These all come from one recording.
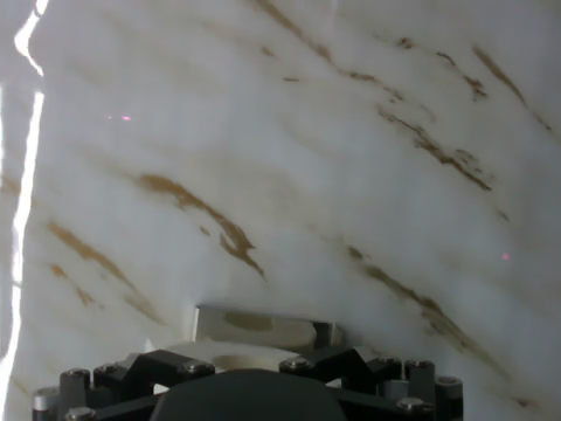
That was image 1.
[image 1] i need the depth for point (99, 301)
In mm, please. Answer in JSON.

{"estimate_mm": 364}

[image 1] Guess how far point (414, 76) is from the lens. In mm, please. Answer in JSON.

{"estimate_mm": 347}

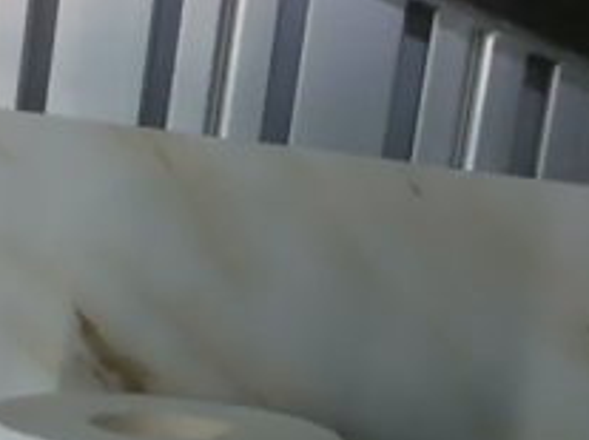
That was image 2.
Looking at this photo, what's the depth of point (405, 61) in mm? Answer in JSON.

{"estimate_mm": 420}

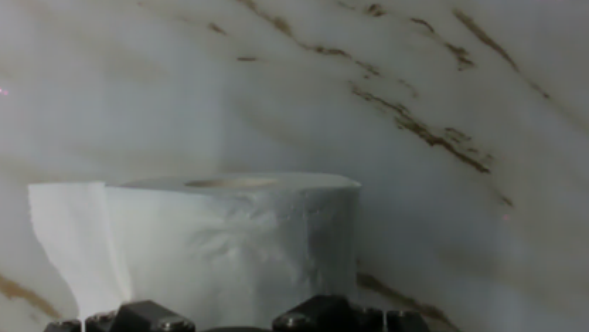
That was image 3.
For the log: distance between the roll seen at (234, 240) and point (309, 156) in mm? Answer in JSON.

{"estimate_mm": 170}

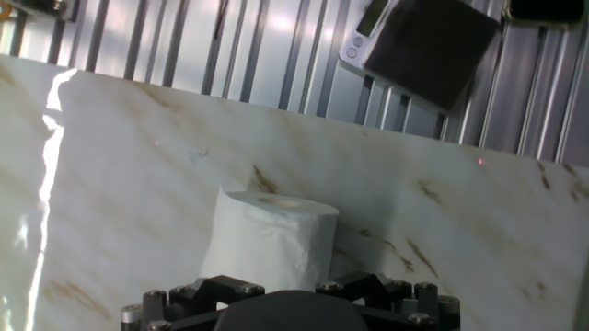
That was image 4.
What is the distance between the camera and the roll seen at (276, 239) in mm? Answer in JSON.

{"estimate_mm": 325}

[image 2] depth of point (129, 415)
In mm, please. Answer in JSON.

{"estimate_mm": 383}

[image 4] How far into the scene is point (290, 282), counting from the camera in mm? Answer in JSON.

{"estimate_mm": 327}

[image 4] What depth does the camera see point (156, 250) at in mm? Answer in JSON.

{"estimate_mm": 426}

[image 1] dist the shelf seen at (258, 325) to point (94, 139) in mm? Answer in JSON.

{"estimate_mm": 171}

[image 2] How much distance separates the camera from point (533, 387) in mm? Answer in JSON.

{"estimate_mm": 417}

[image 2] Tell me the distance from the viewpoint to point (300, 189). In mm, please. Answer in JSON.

{"estimate_mm": 415}

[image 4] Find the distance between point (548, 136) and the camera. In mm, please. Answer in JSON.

{"estimate_mm": 421}

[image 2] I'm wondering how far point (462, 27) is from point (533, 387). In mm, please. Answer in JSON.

{"estimate_mm": 118}

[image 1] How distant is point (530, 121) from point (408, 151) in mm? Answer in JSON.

{"estimate_mm": 77}

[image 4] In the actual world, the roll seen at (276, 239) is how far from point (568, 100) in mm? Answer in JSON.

{"estimate_mm": 329}

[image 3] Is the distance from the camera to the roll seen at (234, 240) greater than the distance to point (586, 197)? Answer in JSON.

{"estimate": false}

